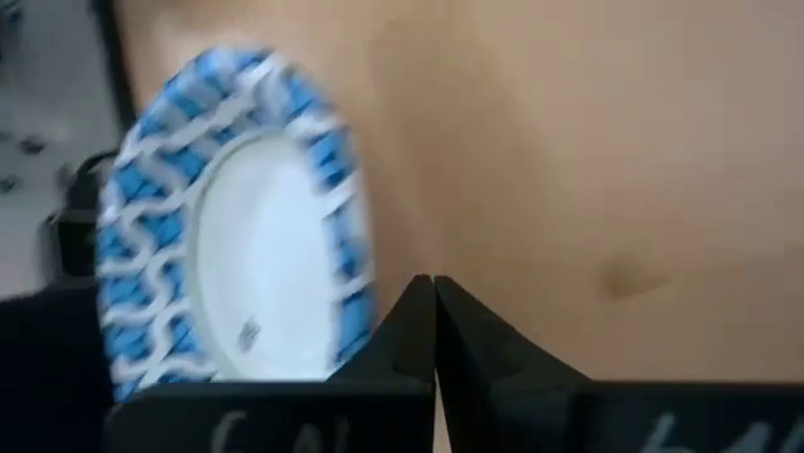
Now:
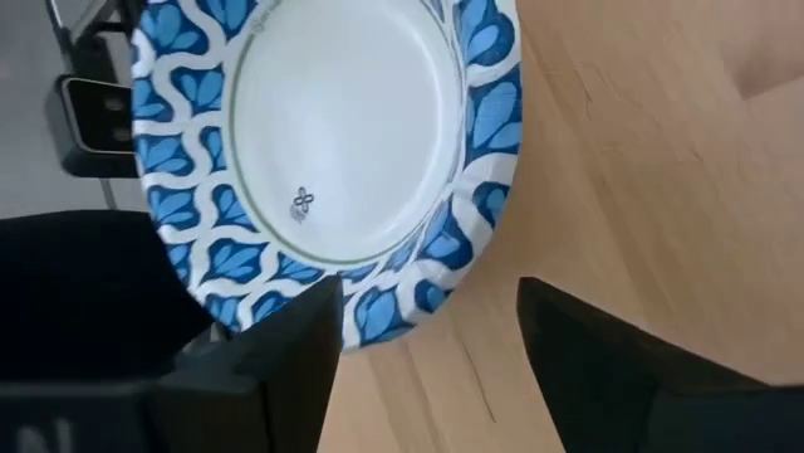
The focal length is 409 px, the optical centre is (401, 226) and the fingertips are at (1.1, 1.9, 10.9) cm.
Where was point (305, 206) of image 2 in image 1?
[251, 339]
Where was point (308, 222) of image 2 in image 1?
[252, 352]
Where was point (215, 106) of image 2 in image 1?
[177, 240]
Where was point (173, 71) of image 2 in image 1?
[138, 215]
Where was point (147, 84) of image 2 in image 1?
[114, 229]
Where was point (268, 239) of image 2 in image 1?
[217, 366]
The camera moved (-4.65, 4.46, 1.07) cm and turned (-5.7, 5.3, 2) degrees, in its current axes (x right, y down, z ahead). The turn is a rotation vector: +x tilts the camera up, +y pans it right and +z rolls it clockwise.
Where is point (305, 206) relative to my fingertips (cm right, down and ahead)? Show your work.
Match in image 1: (251, 339)
Lens distortion: small
Corrected for the turn = (251, 339) rotated by (5.7, -5.3, -2) degrees = (214, 306)
Disparity in y = 306 - 206 = 100 px
Pixels from centre = 306 - 226 = 80 px
Depth = (focal length * move down - pixels from centre * move ahead) / disparity = (409 * 4.46 - 80 * 1.07) / 100 = (1824.14 - 85.6) / 100 = 1738.54 / 100 = 17.4 cm
Right of the camera = (x - centre x) * depth / focal length = (305 - 401) * 17.4 / 409 = -4.1 cm
Down from the camera = (y - centre y) * depth / focal length = (206 - 226) * 17.4 / 409 = -0.9 cm
Offset = (right, down, depth) - fingertips = (-4.1, -0.9, 17.4) - (1.1, 1.9, 10.9) = (-5.2, -2.8, 6.5) cm
Between the fingers? no
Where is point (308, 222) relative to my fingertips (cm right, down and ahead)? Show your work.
Match in image 1: (252, 352)
Lens distortion: small
Corrected for the turn = (252, 352) rotated by (5.7, -5.3, -2) degrees = (216, 318)
Disparity in y = 318 - 222 = 96 px
Pixels from centre = 318 - 226 = 92 px
Depth = (focal length * move down - pixels from centre * move ahead) / disparity = (409 * 4.46 - 92 * 1.07) / 96 = (1824.14 - 98.44) / 96 = 1725.7 / 96 = 18.0 cm
Right of the camera = (x - centre x) * depth / focal length = (308 - 401) * 18.0 / 409 = -4.1 cm
Down from the camera = (y - centre y) * depth / focal length = (222 - 226) * 18.0 / 409 = -0.2 cm
Offset = (right, down, depth) - fingertips = (-4.1, -0.2, 18.0) - (1.1, 1.9, 10.9) = (-5.2, -2.1, 7.1) cm
Between the fingers? no
